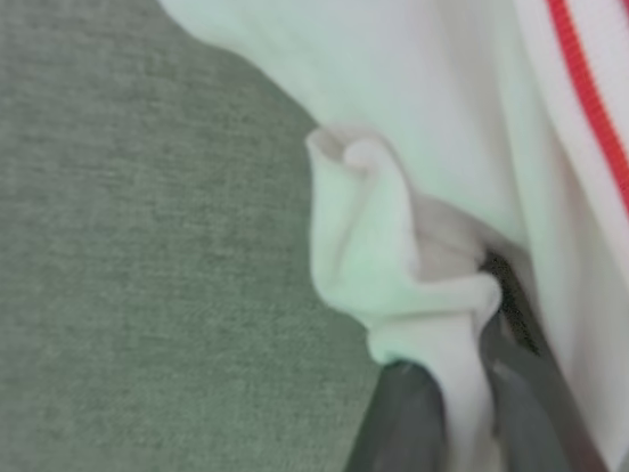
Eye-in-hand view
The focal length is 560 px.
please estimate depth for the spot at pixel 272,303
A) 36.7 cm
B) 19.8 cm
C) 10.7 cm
C

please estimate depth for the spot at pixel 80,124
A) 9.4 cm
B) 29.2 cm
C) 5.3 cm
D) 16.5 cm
A

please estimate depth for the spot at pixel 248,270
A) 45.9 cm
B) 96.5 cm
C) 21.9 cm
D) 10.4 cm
D

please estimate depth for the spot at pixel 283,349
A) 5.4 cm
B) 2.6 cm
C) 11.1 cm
C

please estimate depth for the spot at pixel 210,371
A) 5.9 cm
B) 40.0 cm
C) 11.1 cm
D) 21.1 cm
C

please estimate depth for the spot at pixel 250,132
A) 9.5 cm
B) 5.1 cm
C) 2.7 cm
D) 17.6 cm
A

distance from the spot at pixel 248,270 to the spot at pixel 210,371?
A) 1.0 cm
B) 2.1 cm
B

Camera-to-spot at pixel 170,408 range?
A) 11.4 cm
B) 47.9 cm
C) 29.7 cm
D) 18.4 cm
A

